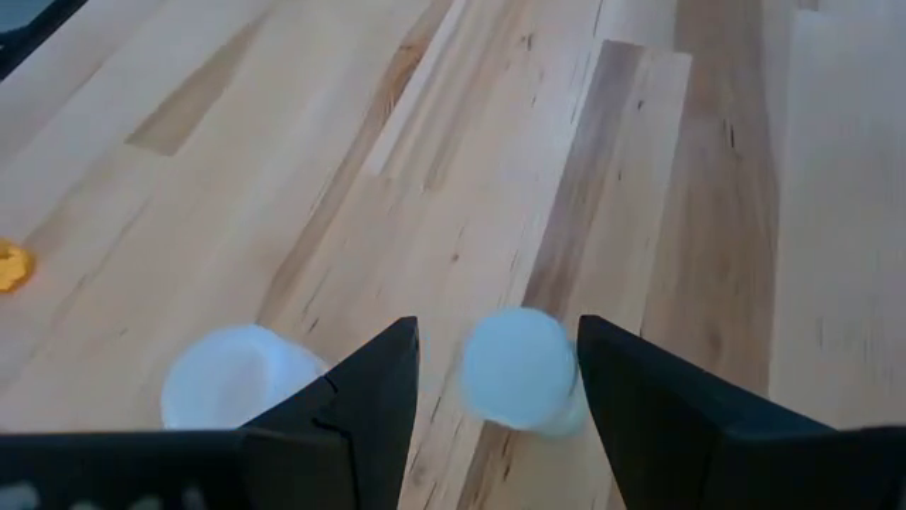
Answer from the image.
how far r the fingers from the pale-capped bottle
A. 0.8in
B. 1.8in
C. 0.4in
C.
